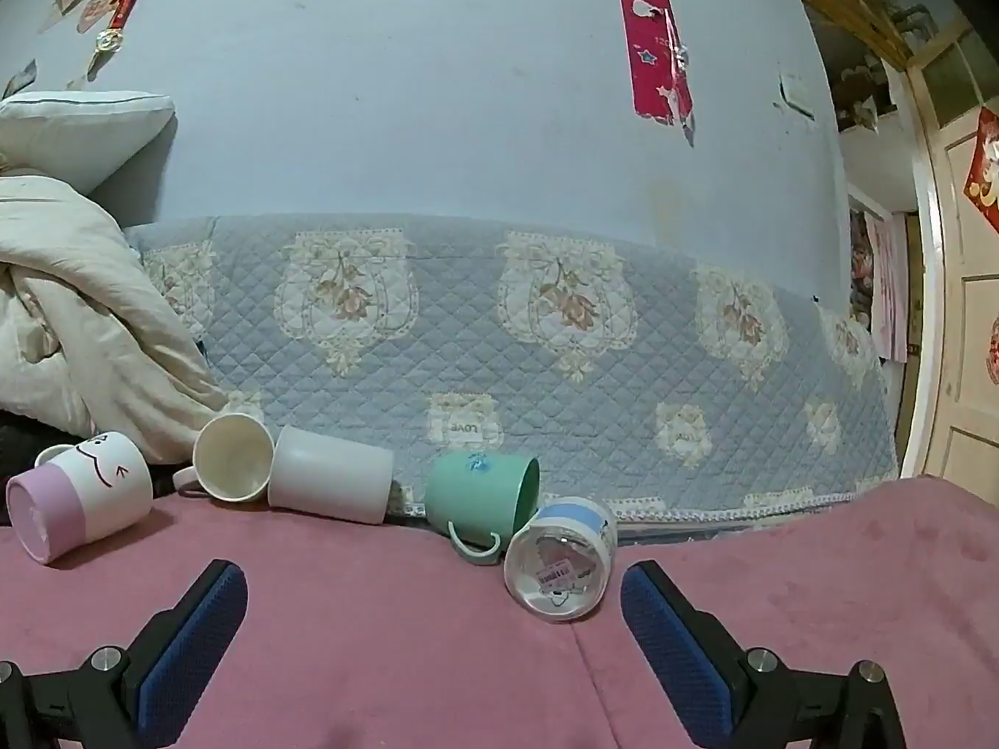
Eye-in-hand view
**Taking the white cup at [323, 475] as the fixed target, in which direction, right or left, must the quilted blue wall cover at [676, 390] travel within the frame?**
left

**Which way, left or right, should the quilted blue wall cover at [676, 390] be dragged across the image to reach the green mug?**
left

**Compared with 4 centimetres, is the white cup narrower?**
no

